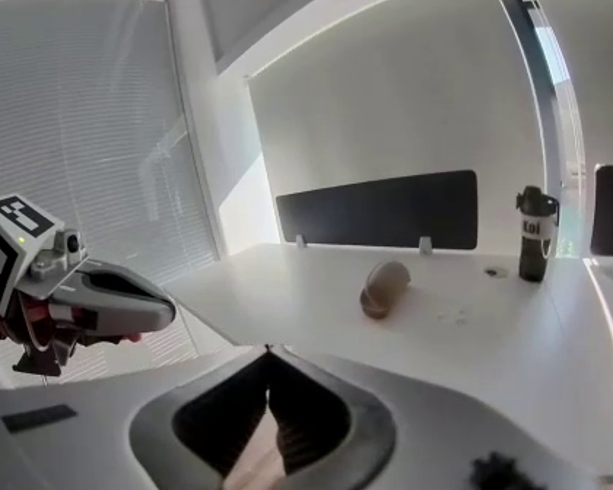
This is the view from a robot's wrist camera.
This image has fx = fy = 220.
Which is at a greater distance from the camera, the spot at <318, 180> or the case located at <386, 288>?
The spot at <318, 180>
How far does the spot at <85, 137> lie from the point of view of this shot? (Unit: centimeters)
53.7 cm
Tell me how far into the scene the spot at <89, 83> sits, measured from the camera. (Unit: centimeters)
49.7 cm
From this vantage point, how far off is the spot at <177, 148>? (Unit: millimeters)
838 mm
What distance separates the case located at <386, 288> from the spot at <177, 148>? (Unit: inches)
39.2 in
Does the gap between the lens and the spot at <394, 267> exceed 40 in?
No
